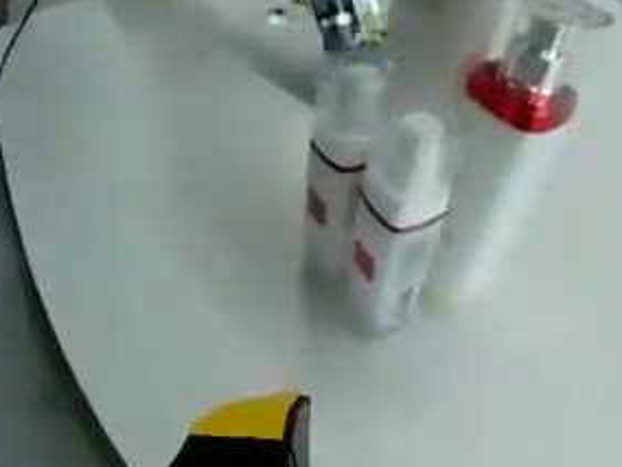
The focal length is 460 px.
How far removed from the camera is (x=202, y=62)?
1.303 feet

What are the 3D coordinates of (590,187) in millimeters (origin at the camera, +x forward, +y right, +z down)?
(316, 219, -35)

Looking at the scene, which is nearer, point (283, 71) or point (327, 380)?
point (327, 380)

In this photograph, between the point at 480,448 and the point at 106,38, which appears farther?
the point at 106,38

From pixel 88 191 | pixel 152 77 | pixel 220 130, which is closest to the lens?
pixel 88 191

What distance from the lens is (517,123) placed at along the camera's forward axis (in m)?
0.151

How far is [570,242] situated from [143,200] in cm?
28.2

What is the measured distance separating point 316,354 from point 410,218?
0.092 meters

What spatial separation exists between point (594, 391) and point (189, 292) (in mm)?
220

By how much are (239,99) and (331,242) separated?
19.2 cm

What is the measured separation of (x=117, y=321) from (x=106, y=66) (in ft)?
0.874

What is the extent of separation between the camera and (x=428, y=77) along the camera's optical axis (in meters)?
0.182

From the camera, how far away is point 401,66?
19.1 centimetres

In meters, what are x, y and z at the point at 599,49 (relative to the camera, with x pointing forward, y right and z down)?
(0.533, 0.402, -0.271)

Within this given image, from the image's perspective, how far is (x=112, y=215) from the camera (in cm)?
27.2

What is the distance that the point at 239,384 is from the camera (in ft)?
0.683

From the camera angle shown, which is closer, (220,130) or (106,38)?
(220,130)

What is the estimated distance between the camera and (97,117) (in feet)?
1.100

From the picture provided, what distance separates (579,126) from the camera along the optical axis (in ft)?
1.232

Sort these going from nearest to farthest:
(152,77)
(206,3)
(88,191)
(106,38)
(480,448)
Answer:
(480,448) → (88,191) → (152,77) → (106,38) → (206,3)

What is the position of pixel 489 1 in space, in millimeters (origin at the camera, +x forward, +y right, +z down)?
(148, 62, -88)

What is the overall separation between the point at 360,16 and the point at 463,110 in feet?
0.675

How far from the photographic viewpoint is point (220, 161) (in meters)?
0.308
